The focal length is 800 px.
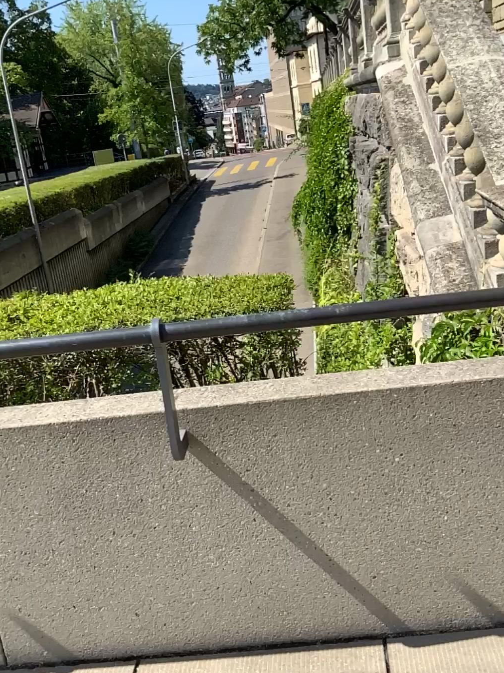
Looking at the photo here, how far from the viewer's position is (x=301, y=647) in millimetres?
2391

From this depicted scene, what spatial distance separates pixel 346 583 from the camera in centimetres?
237

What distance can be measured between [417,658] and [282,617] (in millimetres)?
408

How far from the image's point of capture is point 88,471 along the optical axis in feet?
7.56

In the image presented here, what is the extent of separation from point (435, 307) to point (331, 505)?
2.33ft

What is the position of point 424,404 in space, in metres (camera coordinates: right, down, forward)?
(0.48, 0.19, 2.20)

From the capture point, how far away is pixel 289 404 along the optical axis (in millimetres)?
2213

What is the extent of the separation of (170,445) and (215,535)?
0.31 meters

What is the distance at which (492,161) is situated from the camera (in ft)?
11.2

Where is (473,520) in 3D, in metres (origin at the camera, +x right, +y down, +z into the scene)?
(0.64, 0.53, 2.29)

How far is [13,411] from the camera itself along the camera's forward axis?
2279mm

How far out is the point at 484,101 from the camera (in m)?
3.66

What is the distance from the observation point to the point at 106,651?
2.48 meters

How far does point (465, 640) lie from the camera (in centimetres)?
230

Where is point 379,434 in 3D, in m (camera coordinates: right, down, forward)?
(0.36, 0.27, 2.23)
